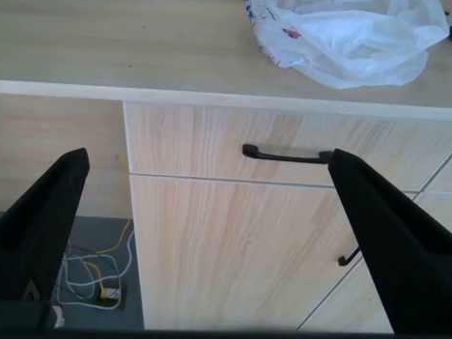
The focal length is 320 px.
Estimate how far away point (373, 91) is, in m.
0.392
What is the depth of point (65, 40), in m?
0.450
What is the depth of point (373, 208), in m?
0.102
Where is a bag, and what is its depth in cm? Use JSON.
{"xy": [343, 30], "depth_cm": 35.2}
